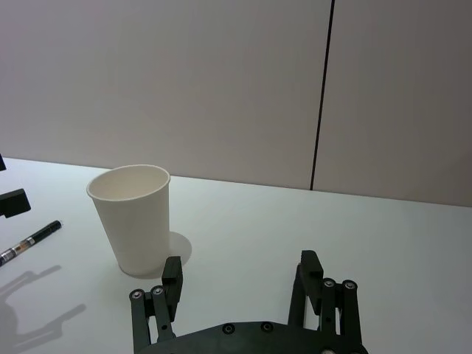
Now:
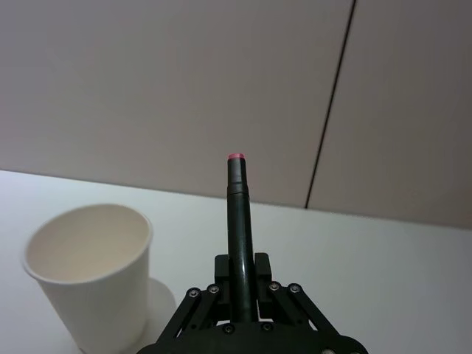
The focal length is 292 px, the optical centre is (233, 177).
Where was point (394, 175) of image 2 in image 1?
[387, 157]
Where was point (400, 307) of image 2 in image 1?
[380, 261]
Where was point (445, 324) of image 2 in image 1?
[419, 274]
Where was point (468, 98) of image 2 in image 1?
[442, 84]
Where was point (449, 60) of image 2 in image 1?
[419, 52]
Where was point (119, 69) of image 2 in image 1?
[157, 78]
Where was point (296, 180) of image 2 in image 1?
[300, 164]
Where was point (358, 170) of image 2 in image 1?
[354, 153]
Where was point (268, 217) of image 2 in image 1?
[276, 195]
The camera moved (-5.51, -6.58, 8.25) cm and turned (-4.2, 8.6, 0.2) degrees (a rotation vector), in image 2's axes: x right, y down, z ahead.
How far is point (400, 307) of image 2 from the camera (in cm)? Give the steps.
Same point in image 1: (380, 261)
Lens distortion: small
With the camera's turn undone = (380, 261) rotated by (4.2, -8.6, -0.2) degrees = (327, 234)
Parallax in x = 327 - 400 = -73 px
Pixels from centre = 327 - 233 = 94 px
Depth = (focal length * move right - pixels from centre * move ahead) / parallax = (292 * (-5.51) - 94 * 8.25) / (-73) = (-1608.92 - 775.5) / (-73) = -2384.42 / (-73) = 32.7 cm
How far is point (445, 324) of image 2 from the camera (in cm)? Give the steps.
Same point in image 1: (419, 274)
Lens distortion: small
With the camera's turn undone = (419, 274) rotated by (4.2, -8.6, -0.2) degrees = (360, 244)
Parallax in x = 360 - 445 = -85 px
Pixels from centre = 360 - 233 = 127 px
Depth = (focal length * move right - pixels from centre * move ahead) / parallax = (292 * (-5.51) - 127 * 8.25) / (-85) = (-1608.92 - 1047.75) / (-85) = -2656.67 / (-85) = 31.3 cm
